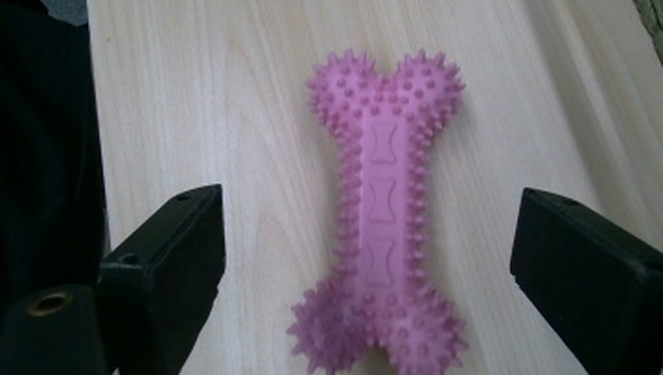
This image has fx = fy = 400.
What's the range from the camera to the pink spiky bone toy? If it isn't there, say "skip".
137 millimetres
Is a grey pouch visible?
no
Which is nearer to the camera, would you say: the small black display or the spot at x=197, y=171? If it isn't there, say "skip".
skip
